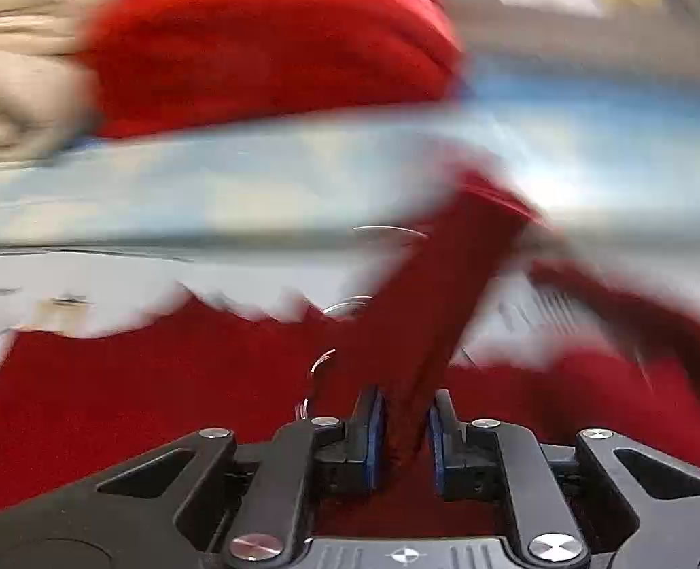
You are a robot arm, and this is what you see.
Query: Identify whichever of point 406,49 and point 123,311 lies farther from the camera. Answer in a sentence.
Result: Of point 406,49 and point 123,311, the one sitting further away is point 406,49.
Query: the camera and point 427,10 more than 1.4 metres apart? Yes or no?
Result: no
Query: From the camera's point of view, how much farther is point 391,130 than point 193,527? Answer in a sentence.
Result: In this image, point 391,130 is behind point 193,527 by roughly 0.575 metres.
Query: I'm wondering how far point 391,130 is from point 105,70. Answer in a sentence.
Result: The Euclidean distance from point 105,70 to point 391,130 measures 0.454 metres.
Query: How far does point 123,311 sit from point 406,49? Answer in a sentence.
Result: The straight-line distance between point 406,49 and point 123,311 is 0.463 metres.
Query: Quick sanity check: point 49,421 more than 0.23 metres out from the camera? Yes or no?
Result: yes
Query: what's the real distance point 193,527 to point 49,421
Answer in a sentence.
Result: The actual distance between point 193,527 and point 49,421 is close to 0.320 metres.
